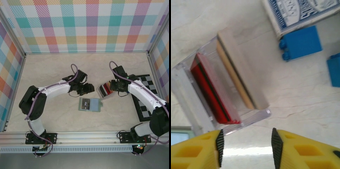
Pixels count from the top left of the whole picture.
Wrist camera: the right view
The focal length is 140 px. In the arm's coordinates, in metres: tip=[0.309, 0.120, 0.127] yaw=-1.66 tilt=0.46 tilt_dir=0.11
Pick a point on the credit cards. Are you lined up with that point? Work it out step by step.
Credit cards: at (210, 95)
Where the gripper would land: (254, 107)
Gap right in the picture ≈ -0.050 m
Gap up in the picture ≈ 0.023 m
Picture right, in the arm's axes = (cos(yaw), sin(yaw)) = (cos(-1.66), sin(-1.66)) = (-0.089, -0.996)
Picture up, in the arm's axes = (-sin(yaw), cos(yaw)) = (0.996, -0.089)
Move = gap right × picture right + gap up × picture up = -0.050 × (-0.089, -0.996) + 0.023 × (0.996, -0.089) = (0.027, 0.048) m
Target = tip + move = (0.309, 0.120) + (0.027, 0.048) = (0.336, 0.168) m
Distance to move = √(0.027² + 0.048²) = 0.055 m
Lined up (within 0.02 m)? 0.055 ≥ 0.02, so no
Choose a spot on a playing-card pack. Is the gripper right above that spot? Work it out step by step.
Playing-card pack: at (303, 12)
Where the gripper would land: (254, 107)
Gap right in the picture ≈ 0.065 m
Gap up in the picture ≈ 0.127 m
Picture right, in the arm's axes = (cos(yaw), sin(yaw)) = (cos(-1.66), sin(-1.66)) = (-0.089, -0.996)
Picture up, in the arm's axes = (-sin(yaw), cos(yaw)) = (0.996, -0.089)
Move = gap right × picture right + gap up × picture up = 0.065 × (-0.089, -0.996) + 0.127 × (0.996, -0.089) = (0.121, -0.076) m
Target = tip + move = (0.309, 0.120) + (0.121, -0.076) = (0.430, 0.044) m
Distance to move = √(0.121² + (-0.076)²) = 0.143 m
Lined up (within 0.02 m)? 0.143 ≥ 0.02, so no
